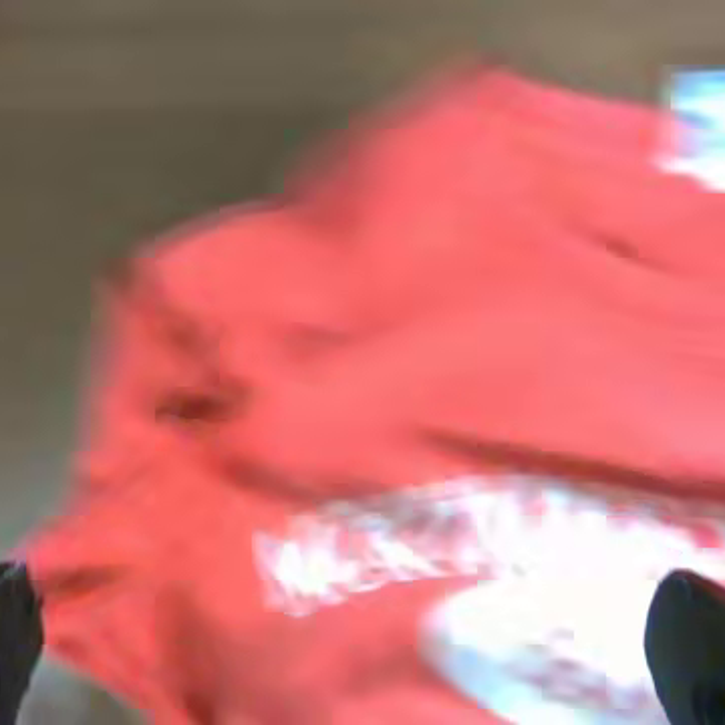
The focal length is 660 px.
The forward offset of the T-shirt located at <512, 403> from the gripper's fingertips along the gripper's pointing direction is 15 centimetres.
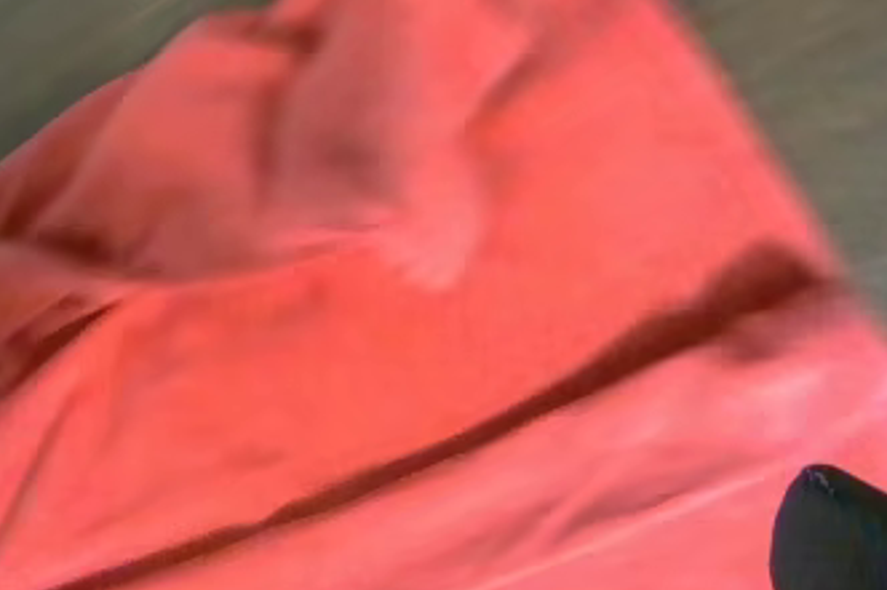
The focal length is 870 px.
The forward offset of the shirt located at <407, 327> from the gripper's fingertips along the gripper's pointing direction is 16 centimetres.
